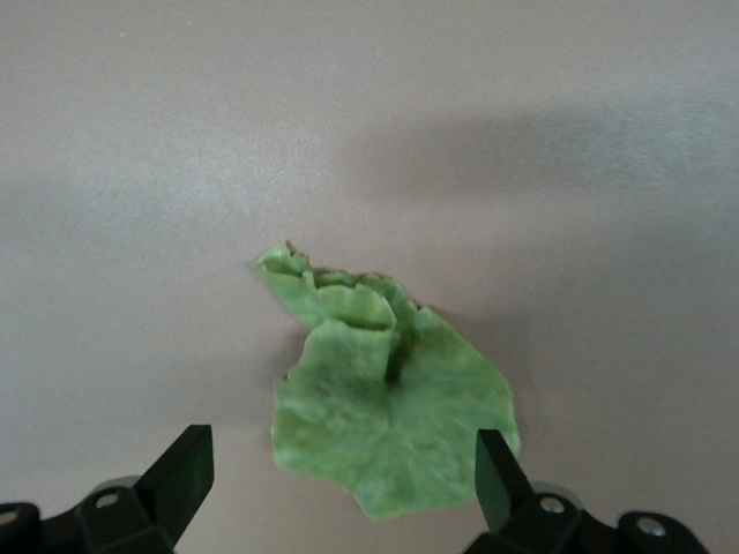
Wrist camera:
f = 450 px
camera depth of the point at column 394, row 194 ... 19.1 cm
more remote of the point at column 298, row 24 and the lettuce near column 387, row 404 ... The lettuce near column 387, row 404
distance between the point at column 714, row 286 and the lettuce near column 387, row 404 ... 15.3 cm
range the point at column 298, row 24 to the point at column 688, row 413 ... 24.4 cm
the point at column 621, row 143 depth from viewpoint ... 18.1 cm
